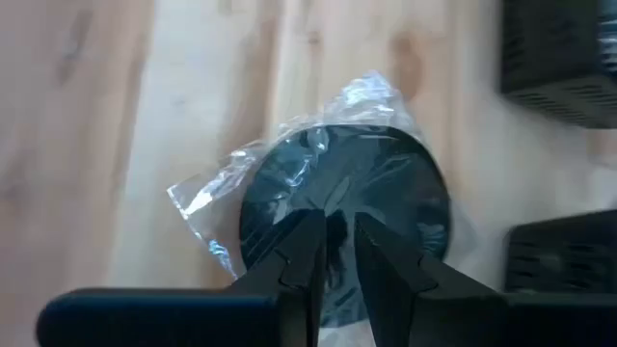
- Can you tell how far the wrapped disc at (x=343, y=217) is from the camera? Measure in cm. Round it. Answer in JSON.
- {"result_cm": 12}
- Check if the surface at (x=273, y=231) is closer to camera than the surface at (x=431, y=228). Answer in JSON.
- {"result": true}
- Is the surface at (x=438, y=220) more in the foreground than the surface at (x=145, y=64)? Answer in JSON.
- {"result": false}
